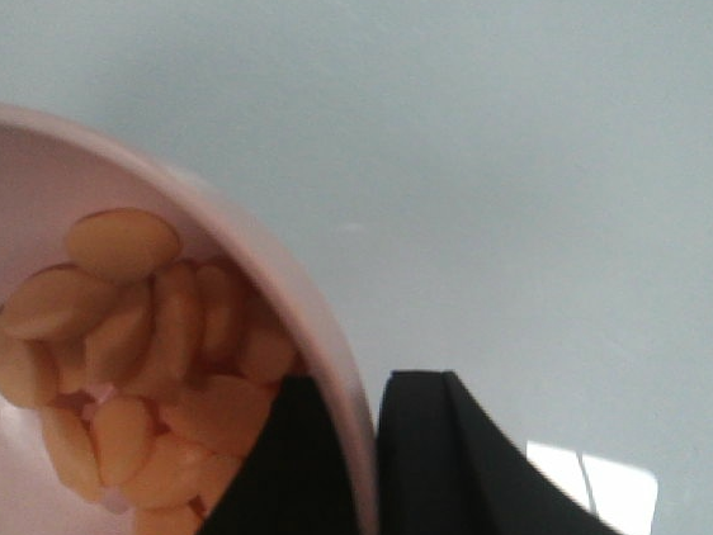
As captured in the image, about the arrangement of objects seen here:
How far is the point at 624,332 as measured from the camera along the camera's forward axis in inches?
10.02

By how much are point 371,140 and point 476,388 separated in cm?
11.4

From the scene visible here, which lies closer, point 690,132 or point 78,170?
point 78,170

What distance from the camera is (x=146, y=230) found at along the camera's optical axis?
5.60 inches

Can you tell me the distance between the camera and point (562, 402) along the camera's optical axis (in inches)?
10.02

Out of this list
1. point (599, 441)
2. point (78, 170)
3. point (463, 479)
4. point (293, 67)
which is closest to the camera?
point (463, 479)

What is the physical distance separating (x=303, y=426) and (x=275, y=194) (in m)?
0.195

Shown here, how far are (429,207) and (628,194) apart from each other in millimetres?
80

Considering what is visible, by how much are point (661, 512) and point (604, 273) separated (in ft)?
0.310

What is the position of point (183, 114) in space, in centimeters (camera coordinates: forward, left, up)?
(29.1, 8.1, 7.1)

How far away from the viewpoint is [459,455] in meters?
0.087

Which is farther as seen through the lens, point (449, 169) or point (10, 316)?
point (449, 169)

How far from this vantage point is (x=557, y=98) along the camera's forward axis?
25.9cm

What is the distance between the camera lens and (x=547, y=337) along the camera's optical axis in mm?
257

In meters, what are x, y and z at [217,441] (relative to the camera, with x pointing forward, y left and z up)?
(0.153, 0.034, -0.042)

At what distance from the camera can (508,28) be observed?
0.861 ft

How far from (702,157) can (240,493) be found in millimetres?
239

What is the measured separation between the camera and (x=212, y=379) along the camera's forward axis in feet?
0.507

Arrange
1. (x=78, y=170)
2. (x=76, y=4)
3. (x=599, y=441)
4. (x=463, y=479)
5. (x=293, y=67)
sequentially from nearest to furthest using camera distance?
(x=463, y=479) < (x=78, y=170) < (x=599, y=441) < (x=293, y=67) < (x=76, y=4)

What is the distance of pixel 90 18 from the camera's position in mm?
299

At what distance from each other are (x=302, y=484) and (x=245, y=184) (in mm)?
216

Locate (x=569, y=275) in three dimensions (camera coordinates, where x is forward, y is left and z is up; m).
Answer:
(0.257, -0.087, -0.003)

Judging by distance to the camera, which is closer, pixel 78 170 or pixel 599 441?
pixel 78 170
